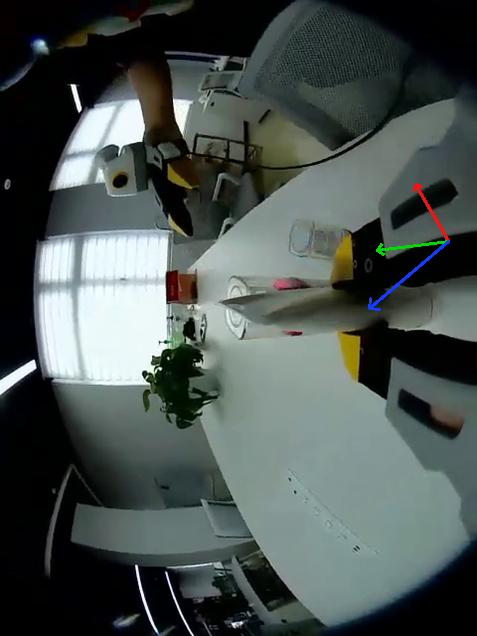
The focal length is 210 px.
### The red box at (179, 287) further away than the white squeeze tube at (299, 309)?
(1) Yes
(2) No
1

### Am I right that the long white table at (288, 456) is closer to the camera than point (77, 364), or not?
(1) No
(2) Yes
2

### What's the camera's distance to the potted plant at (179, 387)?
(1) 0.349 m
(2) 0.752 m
2

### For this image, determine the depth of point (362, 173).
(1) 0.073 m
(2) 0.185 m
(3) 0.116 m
2

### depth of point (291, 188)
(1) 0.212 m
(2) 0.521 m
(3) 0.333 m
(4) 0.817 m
3

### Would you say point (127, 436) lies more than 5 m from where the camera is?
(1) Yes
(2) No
2

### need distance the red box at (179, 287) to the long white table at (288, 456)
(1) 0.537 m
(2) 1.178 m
2

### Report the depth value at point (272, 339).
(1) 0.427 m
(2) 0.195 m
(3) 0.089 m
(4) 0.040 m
1

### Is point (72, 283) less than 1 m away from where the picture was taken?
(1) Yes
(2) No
2

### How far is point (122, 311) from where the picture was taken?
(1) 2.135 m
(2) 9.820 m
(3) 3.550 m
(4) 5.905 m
1

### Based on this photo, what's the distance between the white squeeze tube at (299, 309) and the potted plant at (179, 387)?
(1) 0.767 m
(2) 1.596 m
1

